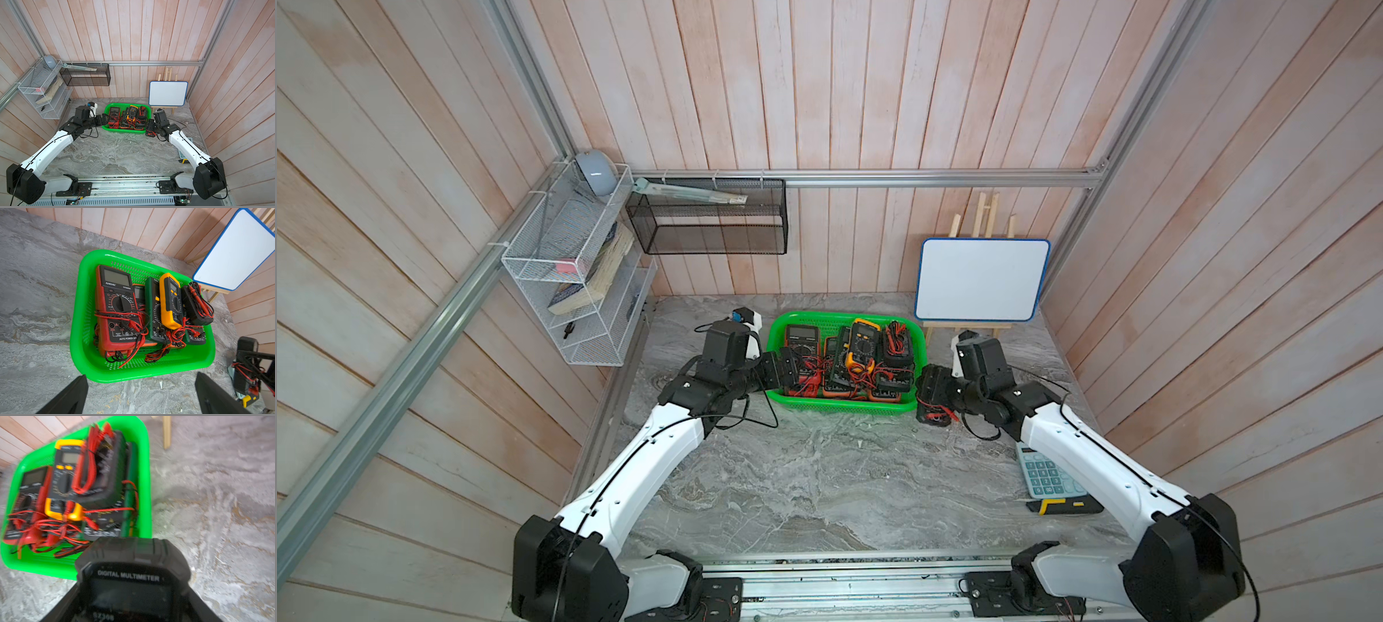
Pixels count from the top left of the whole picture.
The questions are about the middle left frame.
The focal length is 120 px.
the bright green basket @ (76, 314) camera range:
0.20 m
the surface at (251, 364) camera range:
0.24 m
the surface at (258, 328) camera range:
0.56 m
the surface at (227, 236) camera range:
0.33 m
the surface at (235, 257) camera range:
0.40 m
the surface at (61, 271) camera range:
0.31 m
